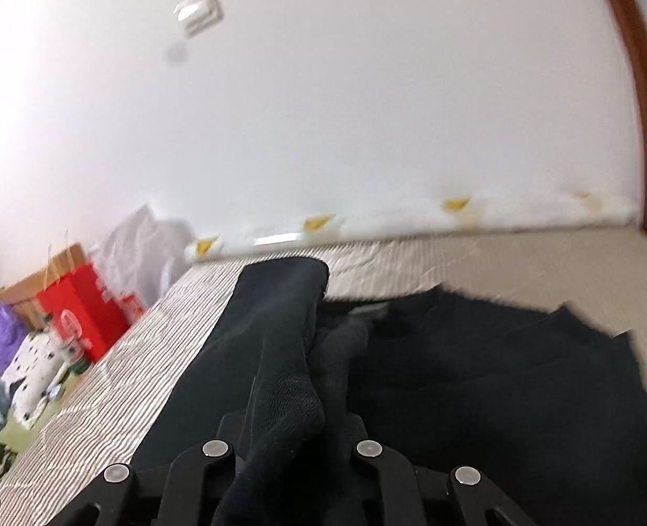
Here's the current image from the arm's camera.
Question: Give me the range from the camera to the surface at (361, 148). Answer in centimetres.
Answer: ~52.3 cm

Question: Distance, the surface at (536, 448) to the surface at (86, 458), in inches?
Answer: ~16.1 in

